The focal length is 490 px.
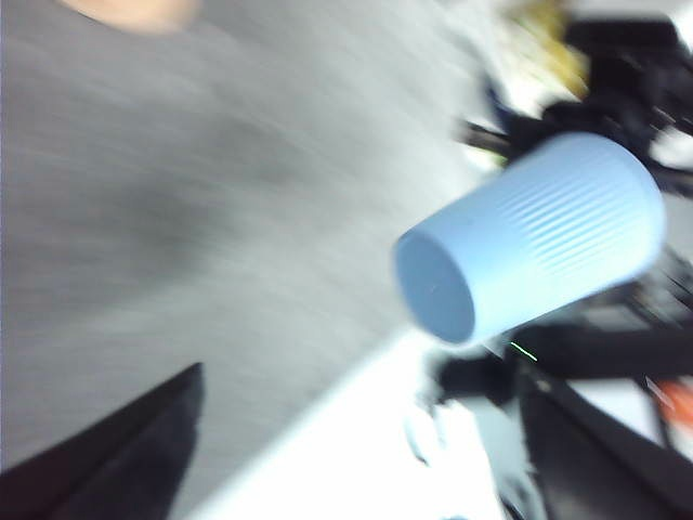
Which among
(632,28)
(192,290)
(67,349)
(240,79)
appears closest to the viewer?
(67,349)

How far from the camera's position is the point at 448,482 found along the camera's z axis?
54.8 cm

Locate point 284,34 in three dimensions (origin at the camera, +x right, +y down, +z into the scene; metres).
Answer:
(-0.073, -0.216, 0.473)

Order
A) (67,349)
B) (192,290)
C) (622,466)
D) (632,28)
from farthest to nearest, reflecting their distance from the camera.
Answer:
(192,290)
(632,28)
(67,349)
(622,466)

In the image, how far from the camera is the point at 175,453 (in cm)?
10.7

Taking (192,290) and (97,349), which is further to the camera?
(192,290)

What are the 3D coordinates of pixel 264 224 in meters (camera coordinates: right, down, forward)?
(-0.075, -0.027, 0.383)

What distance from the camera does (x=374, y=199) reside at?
56.0 cm

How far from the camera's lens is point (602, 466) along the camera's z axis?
0.09m

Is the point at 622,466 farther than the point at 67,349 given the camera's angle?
No

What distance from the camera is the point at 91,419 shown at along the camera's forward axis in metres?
0.24

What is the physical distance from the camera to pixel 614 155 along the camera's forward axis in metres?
0.19

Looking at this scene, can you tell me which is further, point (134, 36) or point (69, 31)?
point (134, 36)

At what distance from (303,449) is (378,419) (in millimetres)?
114

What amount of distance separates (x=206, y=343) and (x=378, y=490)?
0.735 feet

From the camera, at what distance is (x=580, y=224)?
17.5 centimetres

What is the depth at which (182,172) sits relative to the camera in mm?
324

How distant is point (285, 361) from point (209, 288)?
8.4 centimetres

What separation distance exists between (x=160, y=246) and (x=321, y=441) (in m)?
0.19

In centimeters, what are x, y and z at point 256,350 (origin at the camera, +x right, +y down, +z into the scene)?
(-7.3, 6.3, 34.2)

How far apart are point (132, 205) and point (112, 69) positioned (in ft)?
0.28

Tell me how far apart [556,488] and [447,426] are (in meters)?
0.50

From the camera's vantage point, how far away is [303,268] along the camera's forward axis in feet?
1.36
